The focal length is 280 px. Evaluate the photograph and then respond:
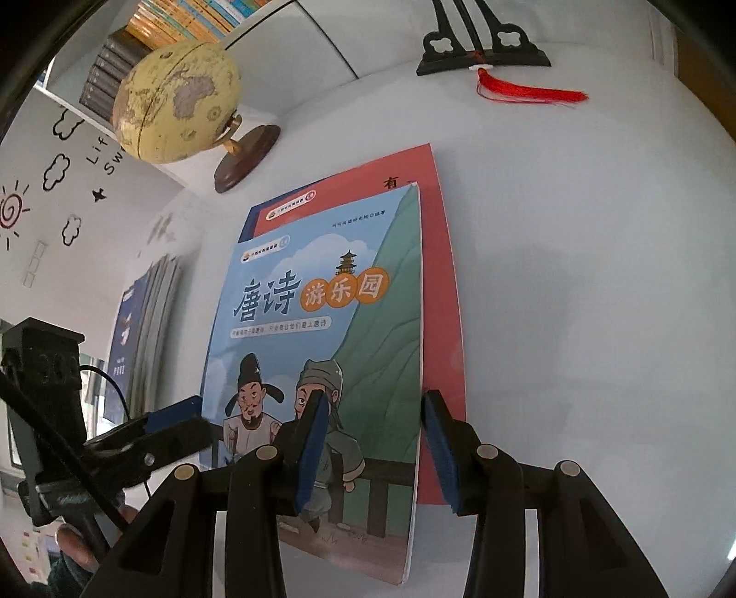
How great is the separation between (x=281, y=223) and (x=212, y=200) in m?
0.258

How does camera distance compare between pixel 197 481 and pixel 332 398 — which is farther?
pixel 332 398

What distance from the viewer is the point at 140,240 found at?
655mm

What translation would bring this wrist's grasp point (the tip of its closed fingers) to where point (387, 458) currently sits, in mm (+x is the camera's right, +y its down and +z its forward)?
(6, 23, -12)

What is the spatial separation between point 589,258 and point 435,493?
137 millimetres

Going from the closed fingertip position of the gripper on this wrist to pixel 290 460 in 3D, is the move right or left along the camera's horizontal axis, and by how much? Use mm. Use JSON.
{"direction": "left", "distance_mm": 26}

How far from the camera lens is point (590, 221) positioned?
0.372ft

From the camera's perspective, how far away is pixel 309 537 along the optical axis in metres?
0.119

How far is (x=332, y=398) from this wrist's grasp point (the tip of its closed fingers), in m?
0.024

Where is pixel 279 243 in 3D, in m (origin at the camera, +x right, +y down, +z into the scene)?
(-0.070, -0.063, 0.201)

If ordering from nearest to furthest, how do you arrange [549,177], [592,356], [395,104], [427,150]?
[592,356], [549,177], [427,150], [395,104]

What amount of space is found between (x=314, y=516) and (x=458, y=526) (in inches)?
2.85

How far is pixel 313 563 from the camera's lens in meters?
0.123

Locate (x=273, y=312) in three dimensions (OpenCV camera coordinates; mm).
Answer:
(-64, -9, 177)

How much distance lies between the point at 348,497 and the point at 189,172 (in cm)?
70.4

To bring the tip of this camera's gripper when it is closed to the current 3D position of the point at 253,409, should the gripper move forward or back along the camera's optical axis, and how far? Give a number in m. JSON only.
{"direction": "forward", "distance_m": 0.030}

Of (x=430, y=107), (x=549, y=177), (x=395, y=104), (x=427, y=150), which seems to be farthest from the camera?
(x=395, y=104)

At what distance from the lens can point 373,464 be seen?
118mm

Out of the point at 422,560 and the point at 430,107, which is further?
the point at 430,107

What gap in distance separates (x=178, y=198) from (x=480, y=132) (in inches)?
26.77

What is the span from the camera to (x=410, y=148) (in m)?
0.192

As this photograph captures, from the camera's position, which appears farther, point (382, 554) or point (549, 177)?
point (549, 177)

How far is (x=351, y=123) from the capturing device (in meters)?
0.248

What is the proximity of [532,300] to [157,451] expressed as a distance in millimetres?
204

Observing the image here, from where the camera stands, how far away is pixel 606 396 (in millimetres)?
90

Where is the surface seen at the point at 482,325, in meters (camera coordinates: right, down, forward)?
(0.053, 0.000, 0.128)

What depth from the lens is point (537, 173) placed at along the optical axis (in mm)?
136
